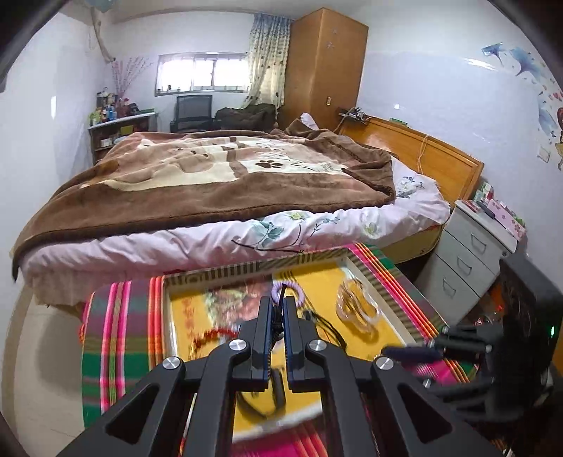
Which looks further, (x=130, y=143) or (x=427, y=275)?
(x=130, y=143)

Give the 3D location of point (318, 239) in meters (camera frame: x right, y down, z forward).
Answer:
(0.111, -0.019, 0.595)

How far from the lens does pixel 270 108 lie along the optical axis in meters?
2.133

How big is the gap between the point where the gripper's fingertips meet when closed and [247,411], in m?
0.158

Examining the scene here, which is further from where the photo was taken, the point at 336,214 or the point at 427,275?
the point at 427,275

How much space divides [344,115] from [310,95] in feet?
1.248

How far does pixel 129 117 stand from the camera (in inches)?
58.42

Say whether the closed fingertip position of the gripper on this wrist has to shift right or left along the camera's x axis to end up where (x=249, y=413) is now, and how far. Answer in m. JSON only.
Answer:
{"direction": "left", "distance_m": 0.032}

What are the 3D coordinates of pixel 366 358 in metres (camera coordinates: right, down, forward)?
(0.120, 0.154, 0.251)

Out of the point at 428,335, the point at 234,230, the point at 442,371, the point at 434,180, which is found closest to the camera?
the point at 442,371

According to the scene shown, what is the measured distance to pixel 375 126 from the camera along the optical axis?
1.559m

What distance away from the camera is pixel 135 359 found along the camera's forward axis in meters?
0.203

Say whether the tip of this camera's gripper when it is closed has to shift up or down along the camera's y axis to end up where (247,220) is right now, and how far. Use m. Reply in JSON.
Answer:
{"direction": "up", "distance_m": 0.107}

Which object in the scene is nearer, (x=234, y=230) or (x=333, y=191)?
(x=234, y=230)

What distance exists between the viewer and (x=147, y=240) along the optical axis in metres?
0.450

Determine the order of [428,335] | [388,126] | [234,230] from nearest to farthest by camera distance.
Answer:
[428,335] < [234,230] < [388,126]

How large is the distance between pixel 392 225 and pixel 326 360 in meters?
0.796

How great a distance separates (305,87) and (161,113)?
1.617 metres

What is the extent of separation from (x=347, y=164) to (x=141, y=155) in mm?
1161

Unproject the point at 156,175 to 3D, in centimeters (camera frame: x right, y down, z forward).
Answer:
(-46.1, -26.6, 68.5)

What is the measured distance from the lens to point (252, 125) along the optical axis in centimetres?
198.4

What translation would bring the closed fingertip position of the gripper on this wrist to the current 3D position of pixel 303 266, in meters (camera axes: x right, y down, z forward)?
(0.044, 0.001, 0.245)

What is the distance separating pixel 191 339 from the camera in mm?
245

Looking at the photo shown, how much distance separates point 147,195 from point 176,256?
0.294m

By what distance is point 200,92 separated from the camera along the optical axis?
76.49 inches

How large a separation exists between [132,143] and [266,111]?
157.2 centimetres

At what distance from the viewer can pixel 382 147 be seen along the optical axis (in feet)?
5.040
